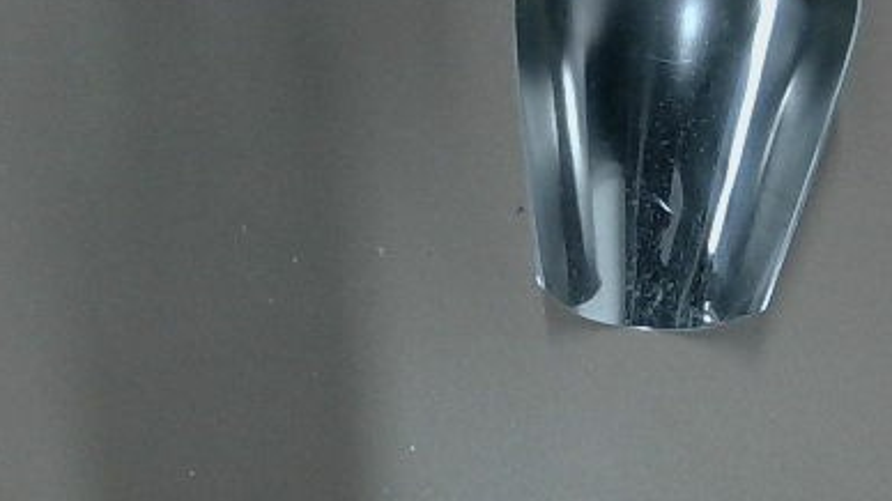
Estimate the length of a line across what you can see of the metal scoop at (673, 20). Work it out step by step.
Real span ≈ 9.6 cm
Edges: (516, 20), (858, 20)
Span in the image = 858 - 516 = 342 px
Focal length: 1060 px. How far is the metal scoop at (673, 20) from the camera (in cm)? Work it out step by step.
Distance = focal length × real span / span in the image = 1060 × 9.6 / 342 = 29.8 cm
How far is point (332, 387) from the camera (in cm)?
33.7
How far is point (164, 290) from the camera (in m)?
0.33
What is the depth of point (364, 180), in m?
0.33
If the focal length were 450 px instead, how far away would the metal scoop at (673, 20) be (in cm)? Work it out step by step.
Distance = focal length × real span / span in the image = 450 × 9.6 / 342 = 12.6 cm
